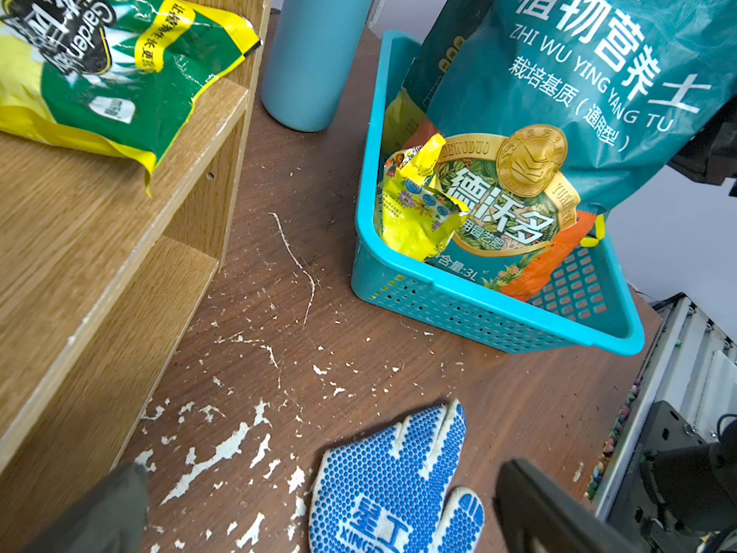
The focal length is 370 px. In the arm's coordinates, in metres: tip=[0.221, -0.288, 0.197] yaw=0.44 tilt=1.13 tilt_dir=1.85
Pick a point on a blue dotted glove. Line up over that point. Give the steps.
Blue dotted glove: pixel (393, 548)
Spot straight below the gripper: (222, 527)
Error right in the image ~ 0.116 m
Error up in the image ~ -0.009 m
Image right, in the arm's axes = (cos(yaw), sin(yaw)) = (cos(0.44), sin(0.44)) = (0.905, 0.426)
Image up, in the arm's axes = (-sin(yaw), cos(yaw)) = (-0.426, 0.905)
Move = error right * image right + error up * image up = 0.116 * (0.905, 0.426) + (-0.009) * (-0.426, 0.905) = (0.109, 0.041) m
New position = tip + move = (0.221, -0.288) + (0.109, 0.041) = (0.330, -0.247) m
Distance to move = sqrt(0.109**2 + 0.041**2) = 0.116 m
Lined up already (within 0.02 m)? 0.116 >= 0.02, so no
